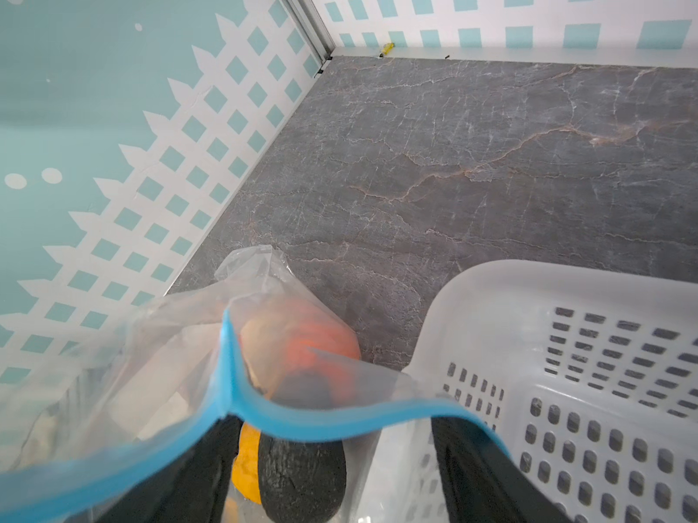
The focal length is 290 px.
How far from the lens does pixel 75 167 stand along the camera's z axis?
1.312 feet

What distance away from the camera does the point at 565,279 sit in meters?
0.13

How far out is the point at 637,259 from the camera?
205 millimetres

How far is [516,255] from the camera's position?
0.793 ft

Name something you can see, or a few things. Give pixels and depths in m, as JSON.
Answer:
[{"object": "matt white perforated plastic basket", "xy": [603, 308], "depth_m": 0.126}]

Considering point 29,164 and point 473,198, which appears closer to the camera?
point 473,198

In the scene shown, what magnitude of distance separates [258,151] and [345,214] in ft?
1.05

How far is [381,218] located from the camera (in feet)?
1.06

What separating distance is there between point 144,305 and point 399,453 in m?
0.58

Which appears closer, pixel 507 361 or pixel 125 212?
pixel 507 361

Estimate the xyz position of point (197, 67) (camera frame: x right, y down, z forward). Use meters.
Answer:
(-0.243, -0.291, 0.445)

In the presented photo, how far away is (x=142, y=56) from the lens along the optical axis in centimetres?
39.7

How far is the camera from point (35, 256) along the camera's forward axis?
1.351 feet

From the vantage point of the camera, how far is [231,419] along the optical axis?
8.7 centimetres

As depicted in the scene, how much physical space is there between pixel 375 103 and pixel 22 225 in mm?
523

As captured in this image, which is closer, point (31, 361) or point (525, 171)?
point (525, 171)

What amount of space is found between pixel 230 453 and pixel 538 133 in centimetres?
32.0

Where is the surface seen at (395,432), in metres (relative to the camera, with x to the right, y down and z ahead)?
(0.021, 0.074, 0.140)
